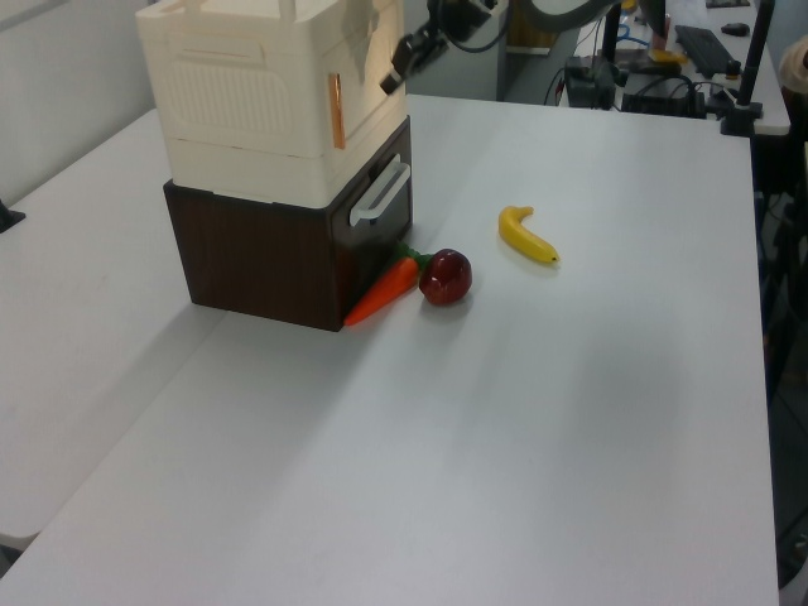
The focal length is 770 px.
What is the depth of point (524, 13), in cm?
88.9
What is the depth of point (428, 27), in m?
1.005
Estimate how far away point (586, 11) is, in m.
0.851
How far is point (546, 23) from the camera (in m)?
0.873
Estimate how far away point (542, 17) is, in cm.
86.6
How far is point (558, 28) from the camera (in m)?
0.873
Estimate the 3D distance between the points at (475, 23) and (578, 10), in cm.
18.3
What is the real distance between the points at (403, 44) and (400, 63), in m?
0.045
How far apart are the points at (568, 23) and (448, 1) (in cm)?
18.9
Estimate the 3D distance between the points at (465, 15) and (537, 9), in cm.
14.8
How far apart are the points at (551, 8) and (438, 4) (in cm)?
19.3
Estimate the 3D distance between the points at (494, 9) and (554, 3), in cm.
14.8
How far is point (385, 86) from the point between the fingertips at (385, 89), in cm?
1.5
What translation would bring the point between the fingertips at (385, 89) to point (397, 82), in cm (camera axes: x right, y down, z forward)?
1.6, -0.4, -1.7
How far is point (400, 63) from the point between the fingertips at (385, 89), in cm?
6.1
